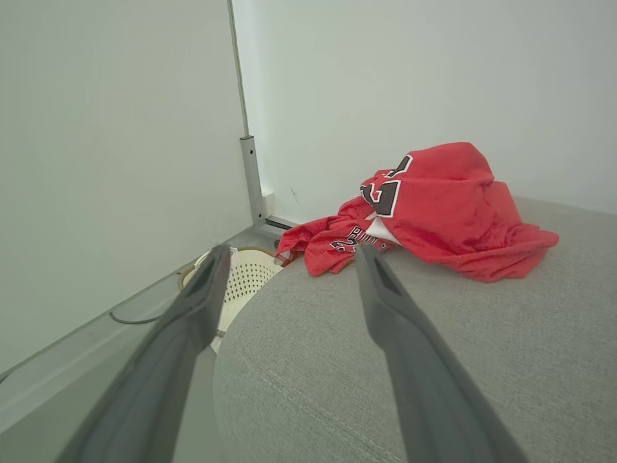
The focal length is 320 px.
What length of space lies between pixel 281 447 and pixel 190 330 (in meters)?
0.230

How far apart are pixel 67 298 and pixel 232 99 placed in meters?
0.645

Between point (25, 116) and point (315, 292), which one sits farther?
point (25, 116)

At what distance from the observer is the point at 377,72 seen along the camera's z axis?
2.482 feet

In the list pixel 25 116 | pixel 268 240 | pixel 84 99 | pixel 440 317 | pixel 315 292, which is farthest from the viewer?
pixel 268 240

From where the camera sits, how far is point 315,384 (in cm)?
26.7

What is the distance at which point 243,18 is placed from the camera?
869mm

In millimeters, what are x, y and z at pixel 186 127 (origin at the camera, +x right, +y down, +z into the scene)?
(-306, -263, 772)

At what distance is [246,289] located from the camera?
0.816 meters

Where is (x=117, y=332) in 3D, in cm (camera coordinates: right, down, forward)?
(-51.3, 27.0, 78.3)

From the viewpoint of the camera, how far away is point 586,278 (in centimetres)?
31.1

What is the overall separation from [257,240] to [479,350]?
854mm

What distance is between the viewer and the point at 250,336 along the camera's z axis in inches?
12.87

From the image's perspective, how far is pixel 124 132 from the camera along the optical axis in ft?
2.169

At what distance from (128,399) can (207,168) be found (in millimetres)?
851

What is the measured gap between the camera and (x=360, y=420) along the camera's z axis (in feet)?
0.787

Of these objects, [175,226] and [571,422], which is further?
[175,226]
